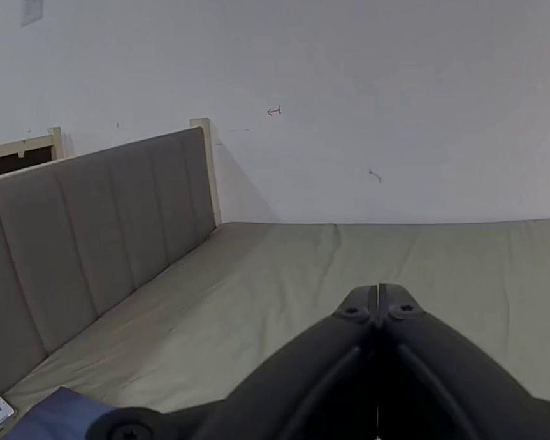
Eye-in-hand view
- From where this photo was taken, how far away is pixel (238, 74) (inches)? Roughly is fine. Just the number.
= 46
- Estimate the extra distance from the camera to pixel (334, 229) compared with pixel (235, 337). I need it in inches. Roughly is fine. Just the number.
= 18
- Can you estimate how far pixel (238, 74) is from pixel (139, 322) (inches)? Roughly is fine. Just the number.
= 33
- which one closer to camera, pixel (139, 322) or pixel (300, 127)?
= pixel (139, 322)
